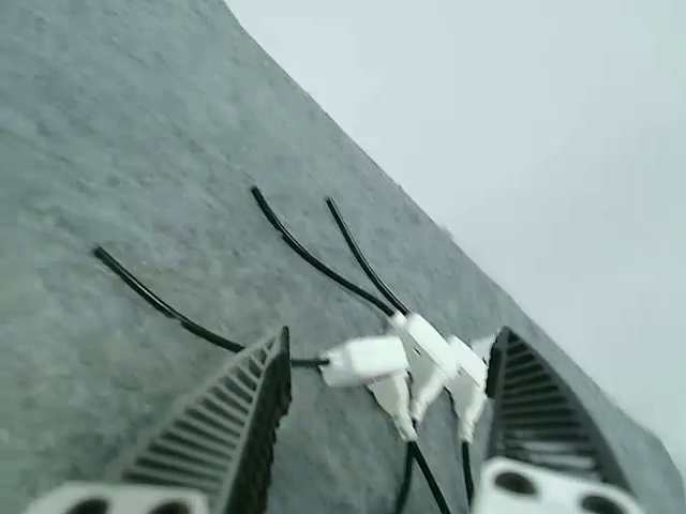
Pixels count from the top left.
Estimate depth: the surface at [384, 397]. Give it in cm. 28.6
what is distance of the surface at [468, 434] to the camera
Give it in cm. 32.5
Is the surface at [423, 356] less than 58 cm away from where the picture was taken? Yes
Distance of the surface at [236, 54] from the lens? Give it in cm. 38.4
